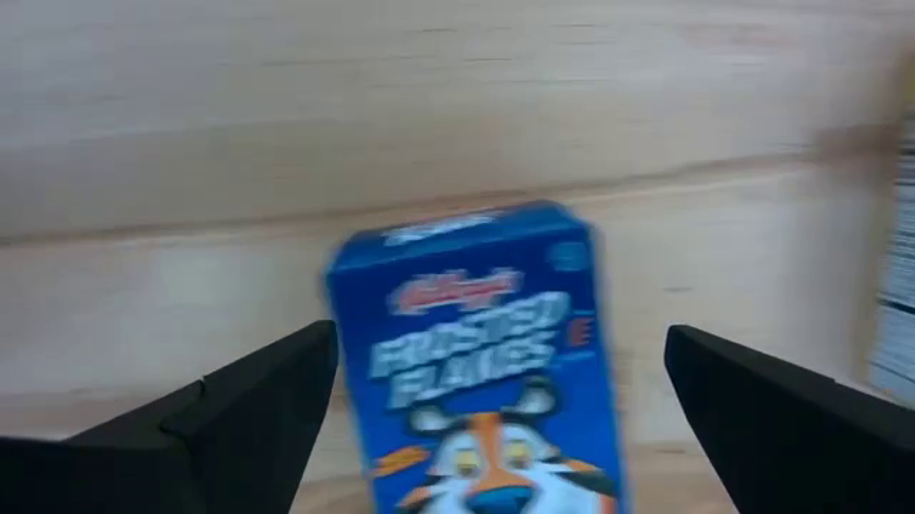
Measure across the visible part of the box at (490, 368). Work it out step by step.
True size ≈ 7.0 cm
Edges: (349, 386), (604, 354)
Size in pixels = √((604 - 349)² + (386 - 354)²) = 257 px
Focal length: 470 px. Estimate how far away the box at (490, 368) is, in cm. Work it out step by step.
Distance from the camera = focal length · true size / size in pixels = 470 · 7.0 / 257 = 12.8 cm
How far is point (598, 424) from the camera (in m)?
0.129
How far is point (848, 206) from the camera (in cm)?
15.9
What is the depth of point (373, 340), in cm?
12.3
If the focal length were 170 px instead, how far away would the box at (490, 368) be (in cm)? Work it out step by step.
Distance from the camera = focal length · true size / size in pixels = 170 · 7.0 / 257 = 4.6 cm
